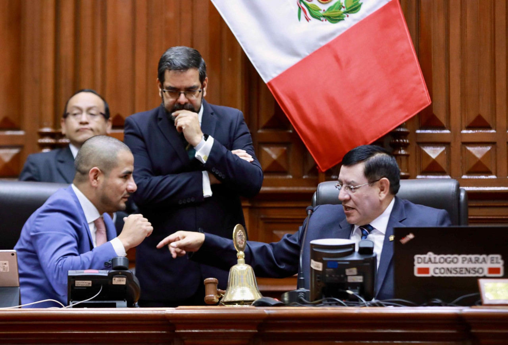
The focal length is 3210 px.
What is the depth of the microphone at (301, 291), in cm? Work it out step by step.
Edges: (308, 207), (304, 304)
True span across the view ≈ 26.9 cm
Span in pixels = √((308 - 304)² + (304 - 207)²) = 97 px
Distance = focal length × true span / span in pixels = 3210 × 26.9 / 97 = 890.2 cm
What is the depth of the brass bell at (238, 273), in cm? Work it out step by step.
Edges: (237, 224), (237, 305)
True span across the view ≈ 22.5 cm
Span in pixels = 305 - 224 = 81 px
Distance = focal length × true span / span in pixels = 3210 × 22.5 / 81 = 891.7 cm
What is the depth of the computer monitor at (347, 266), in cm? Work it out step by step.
Edges: (310, 270), (376, 270)
True span across the view ≈ 18.1 cm
Span in pixels = 376 - 310 = 66 px
Distance = focal length × true span / span in pixels = 3210 × 18.1 / 66 = 880.3 cm
